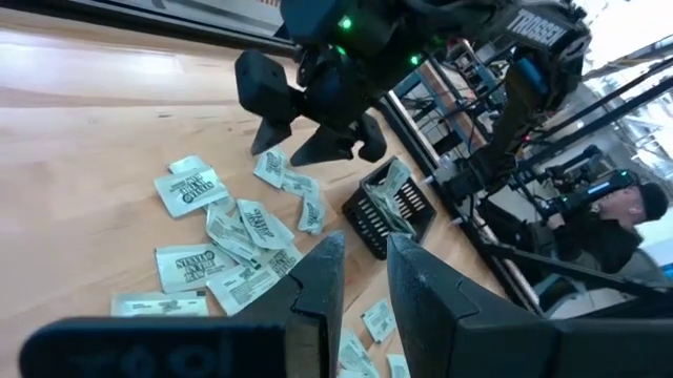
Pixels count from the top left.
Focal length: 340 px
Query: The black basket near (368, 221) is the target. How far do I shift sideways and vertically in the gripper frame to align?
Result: 2.6 cm to the right, then 12.7 cm down
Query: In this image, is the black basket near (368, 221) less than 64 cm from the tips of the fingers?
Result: yes
